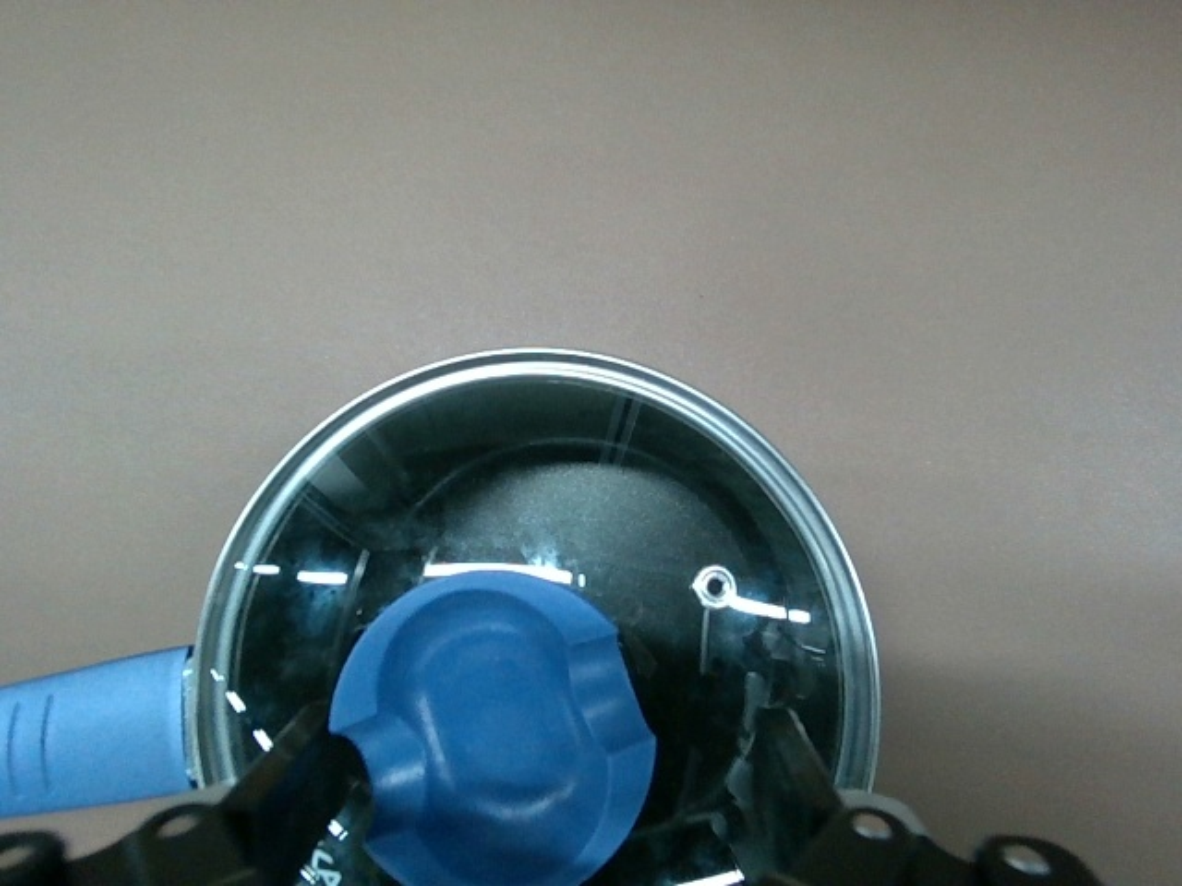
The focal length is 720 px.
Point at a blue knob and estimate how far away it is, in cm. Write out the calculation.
Location: (486, 706)
Edge pixels: (331, 729), (647, 729)
Apparent size = 647 - 331 = 316 px
Physical size ≈ 5.8 cm
Depth = focal length × physical size / apparent size = 720 × 5.8 / 316 = 13.2 cm
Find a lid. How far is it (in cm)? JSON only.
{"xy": [580, 471], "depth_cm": 22.1}
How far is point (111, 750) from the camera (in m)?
0.179
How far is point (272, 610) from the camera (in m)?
0.192
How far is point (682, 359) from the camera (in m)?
0.268
